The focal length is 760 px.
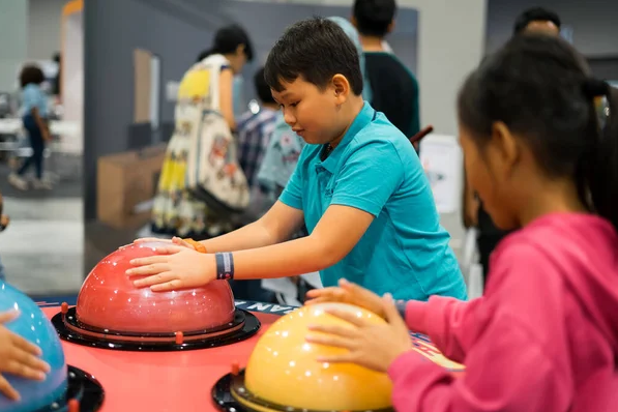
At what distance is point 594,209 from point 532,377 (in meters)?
0.27

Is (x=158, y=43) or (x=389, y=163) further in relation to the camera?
(x=158, y=43)

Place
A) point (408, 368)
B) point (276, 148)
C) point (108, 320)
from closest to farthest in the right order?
point (408, 368) → point (108, 320) → point (276, 148)

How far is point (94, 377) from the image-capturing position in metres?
1.34

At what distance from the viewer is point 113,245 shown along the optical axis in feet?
16.7

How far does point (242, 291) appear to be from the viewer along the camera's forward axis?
379 centimetres

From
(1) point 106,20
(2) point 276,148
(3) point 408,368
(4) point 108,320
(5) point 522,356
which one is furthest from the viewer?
(1) point 106,20

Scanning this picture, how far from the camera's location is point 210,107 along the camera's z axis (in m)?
3.78

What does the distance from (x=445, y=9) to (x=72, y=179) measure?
8.07 m

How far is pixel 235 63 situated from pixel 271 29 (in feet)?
3.61

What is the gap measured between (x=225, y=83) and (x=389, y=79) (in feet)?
3.51

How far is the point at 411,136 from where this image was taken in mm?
3192

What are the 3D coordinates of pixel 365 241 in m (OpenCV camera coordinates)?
(0.13, 0.08, 1.75)

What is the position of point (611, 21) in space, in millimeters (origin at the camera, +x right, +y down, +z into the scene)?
(3770, -2305, 9495)

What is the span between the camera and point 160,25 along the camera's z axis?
16.7 ft

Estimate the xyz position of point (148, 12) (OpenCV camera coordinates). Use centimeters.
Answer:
(-106, -128, 505)

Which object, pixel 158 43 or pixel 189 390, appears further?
pixel 158 43

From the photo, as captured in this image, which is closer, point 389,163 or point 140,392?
point 140,392

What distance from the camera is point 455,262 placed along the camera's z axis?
1873 mm

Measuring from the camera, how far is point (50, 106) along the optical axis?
11013 millimetres

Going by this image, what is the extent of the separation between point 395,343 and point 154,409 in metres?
0.42

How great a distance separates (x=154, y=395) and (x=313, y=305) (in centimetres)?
31

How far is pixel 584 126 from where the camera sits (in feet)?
3.13
